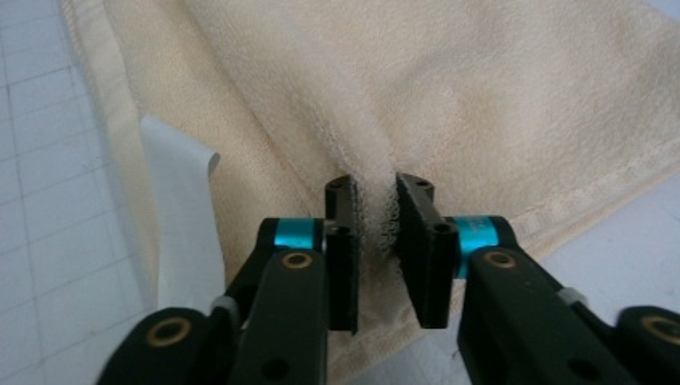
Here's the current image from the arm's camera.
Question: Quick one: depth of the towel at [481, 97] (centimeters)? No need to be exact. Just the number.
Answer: 13

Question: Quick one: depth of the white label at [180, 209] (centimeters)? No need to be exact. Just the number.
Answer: 10

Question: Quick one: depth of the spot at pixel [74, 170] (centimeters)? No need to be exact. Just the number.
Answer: 13

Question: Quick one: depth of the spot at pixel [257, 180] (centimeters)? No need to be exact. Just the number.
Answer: 11

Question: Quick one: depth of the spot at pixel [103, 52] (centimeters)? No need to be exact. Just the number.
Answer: 14

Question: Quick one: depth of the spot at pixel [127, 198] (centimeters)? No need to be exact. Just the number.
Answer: 12

